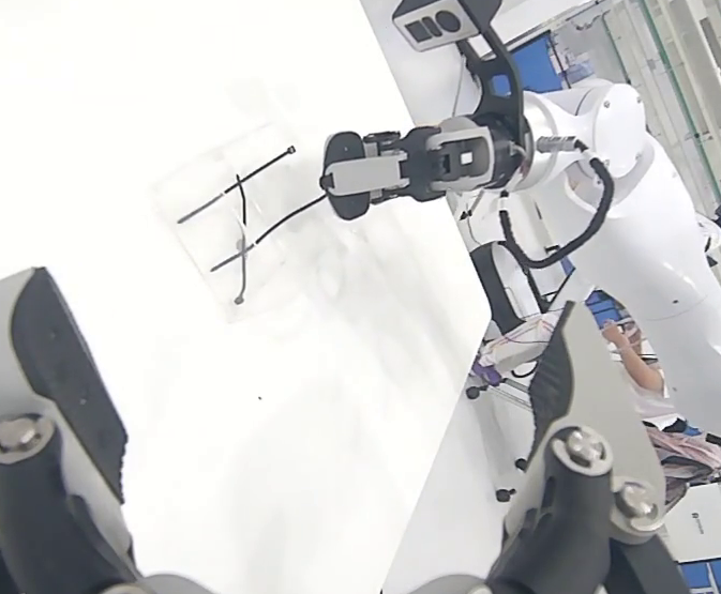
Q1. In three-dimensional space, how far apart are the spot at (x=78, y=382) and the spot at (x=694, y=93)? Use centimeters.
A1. That's roughly 568.1 centimeters.

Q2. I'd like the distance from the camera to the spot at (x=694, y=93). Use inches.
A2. 180.9 inches, roughly.

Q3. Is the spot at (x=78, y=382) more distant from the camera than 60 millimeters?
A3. yes

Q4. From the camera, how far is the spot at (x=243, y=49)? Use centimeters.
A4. I'd say 42.7 centimeters.

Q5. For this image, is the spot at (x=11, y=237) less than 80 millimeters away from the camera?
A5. no

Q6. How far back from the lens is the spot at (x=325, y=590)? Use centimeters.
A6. Looks like 29.2 centimeters.

